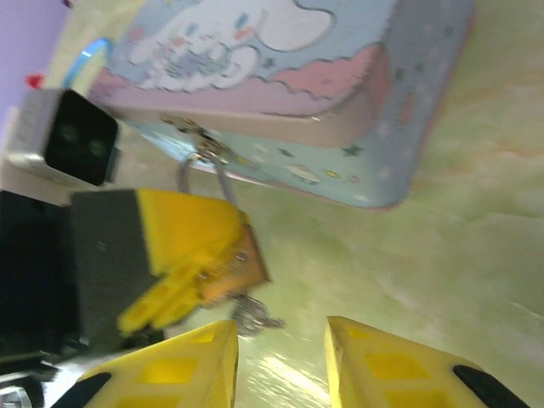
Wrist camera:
Which way is the small dark key near <252, 316> from the fingertips, left or right, and how far (inches)? Return JSON. Positive means right.
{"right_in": -0.4}
Figure out whether the brass padlock near <231, 269> lies left or right of the hand. Return JSON.
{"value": "left"}
After a 3 inches push forward along its pointing axis, is the end effector still shy of the brass padlock near <231, 269>? Return JSON.
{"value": false}
How far forward, along the gripper's axis, is the small dark key near <252, 316> from the tips of the jaws (inches)? Return JSON.
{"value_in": 1.2}
